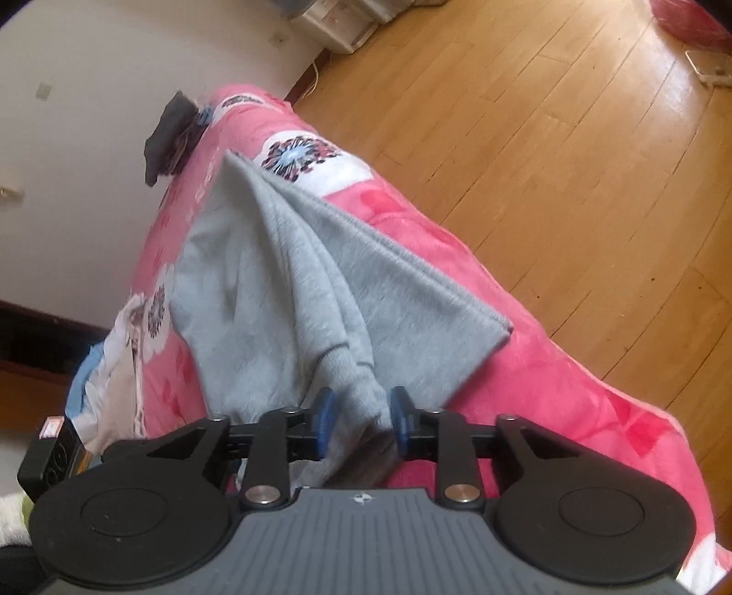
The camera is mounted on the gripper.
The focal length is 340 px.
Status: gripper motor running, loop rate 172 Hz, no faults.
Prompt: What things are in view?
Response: A grey cloth, a pink floral bedspread, a black gripper, a wooden floor, a pale wall and a small dark object near the wall.

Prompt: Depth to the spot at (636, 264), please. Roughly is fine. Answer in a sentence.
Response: It's about 49 cm away.

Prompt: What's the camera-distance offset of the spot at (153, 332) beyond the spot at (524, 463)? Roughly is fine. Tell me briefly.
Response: By about 62 cm.

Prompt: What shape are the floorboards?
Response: Long and rectangular

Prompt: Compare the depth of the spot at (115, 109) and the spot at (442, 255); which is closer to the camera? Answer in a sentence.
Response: The spot at (442, 255) is closer to the camera.

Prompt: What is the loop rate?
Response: The loop rate is 172 Hz.

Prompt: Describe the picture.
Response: A tilted view past a black gripper shows a partly folded grey cloth lying on a pink floral bedspread, with a wooden floor beside it.

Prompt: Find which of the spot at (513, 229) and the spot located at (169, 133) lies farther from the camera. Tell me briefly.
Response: The spot located at (169, 133), I'd say.

